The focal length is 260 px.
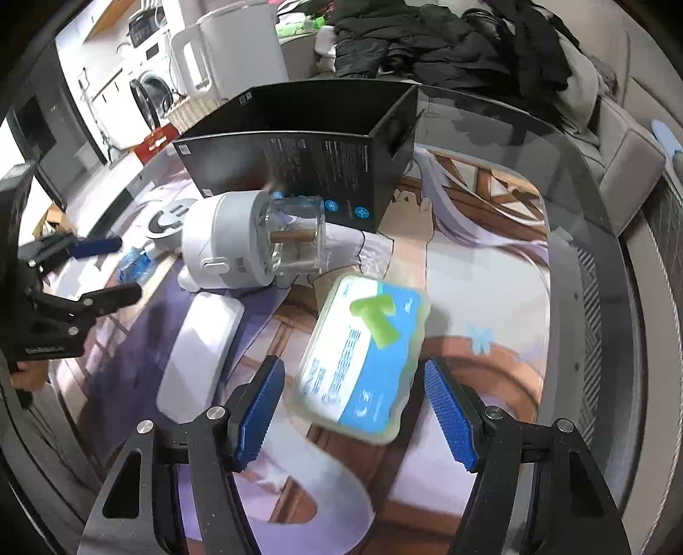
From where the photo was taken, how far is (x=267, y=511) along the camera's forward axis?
0.095 metres

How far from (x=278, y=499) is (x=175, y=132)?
1519 mm

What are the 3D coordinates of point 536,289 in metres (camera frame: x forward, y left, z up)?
(0.143, -0.121, 0.004)

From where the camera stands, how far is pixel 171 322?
0.151 meters

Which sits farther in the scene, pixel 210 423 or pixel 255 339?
pixel 255 339

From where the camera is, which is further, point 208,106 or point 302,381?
point 208,106

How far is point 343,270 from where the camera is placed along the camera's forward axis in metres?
0.159

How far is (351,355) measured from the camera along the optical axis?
0.113 metres

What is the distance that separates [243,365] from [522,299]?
17.2 cm

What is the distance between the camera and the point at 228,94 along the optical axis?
32.3 cm

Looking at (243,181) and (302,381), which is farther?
(243,181)

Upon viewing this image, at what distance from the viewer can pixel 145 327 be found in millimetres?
150

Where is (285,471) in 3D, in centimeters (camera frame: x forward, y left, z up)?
(10.6, 3.4, -8.8)

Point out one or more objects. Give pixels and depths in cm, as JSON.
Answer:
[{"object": "flat white case", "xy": [200, 354], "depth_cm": 13.2}, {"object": "blue-green earplug pack", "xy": [363, 354], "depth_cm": 11.3}, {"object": "open black box", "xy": [298, 149], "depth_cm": 12.9}]

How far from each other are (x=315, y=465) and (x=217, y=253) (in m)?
0.114

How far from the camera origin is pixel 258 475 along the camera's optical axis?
10.5 cm

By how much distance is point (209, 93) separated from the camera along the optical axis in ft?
1.035

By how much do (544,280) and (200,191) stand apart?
0.290 m
